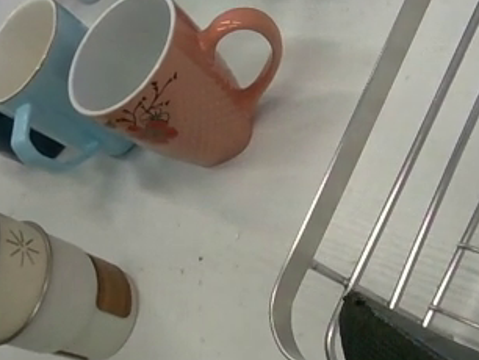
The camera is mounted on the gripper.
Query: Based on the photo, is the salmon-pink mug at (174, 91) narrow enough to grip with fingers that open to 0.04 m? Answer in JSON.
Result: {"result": false}
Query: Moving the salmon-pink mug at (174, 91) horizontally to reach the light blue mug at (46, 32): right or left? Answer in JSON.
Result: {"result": "left"}
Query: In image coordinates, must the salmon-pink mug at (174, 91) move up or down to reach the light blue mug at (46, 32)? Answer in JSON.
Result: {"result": "up"}
